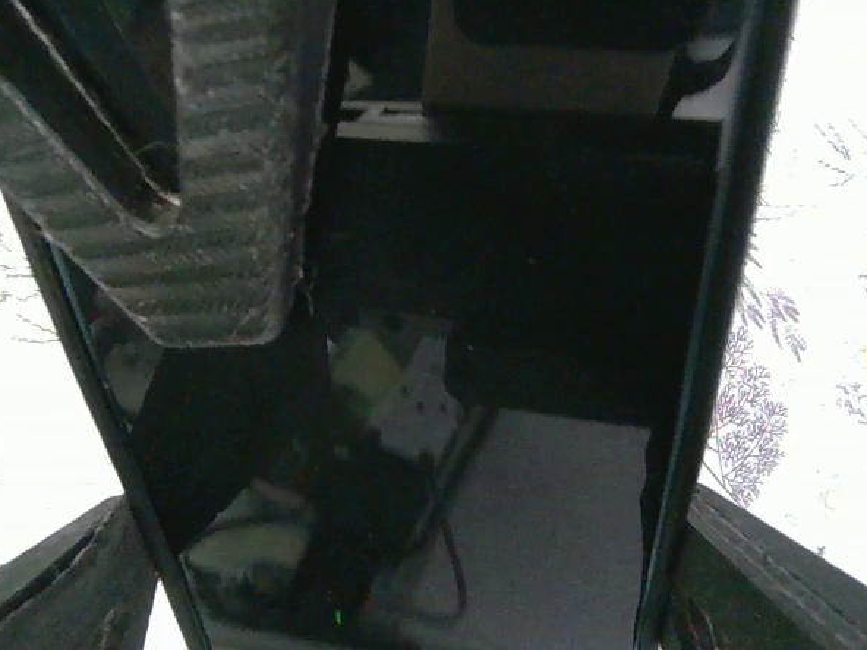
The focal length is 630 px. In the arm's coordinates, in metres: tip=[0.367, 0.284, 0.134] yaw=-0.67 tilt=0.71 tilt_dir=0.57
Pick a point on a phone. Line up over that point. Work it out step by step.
Phone: pixel (503, 314)
Where the gripper would land: (406, 527)
Error right in the picture: about 0.000 m
Error up in the picture: about 0.026 m
Picture right, in the arm's axes = (cos(yaw), sin(yaw)) = (cos(-0.67), sin(-0.67)) = (0.784, -0.621)
Picture up, in the arm's axes = (-sin(yaw), cos(yaw)) = (0.621, 0.784)
Move = error right * picture right + error up * picture up = 0.000 * (0.784, -0.621) + 0.026 * (0.621, 0.784) = (0.016, 0.020) m
Goal = tip + move = (0.367, 0.284) + (0.016, 0.020) = (0.383, 0.304) m
Length of the move = sqrt(0.016^2 + 0.020^2) = 0.026 m
Already lined up (within 0.02 m)? 0.026 >= 0.02, so no
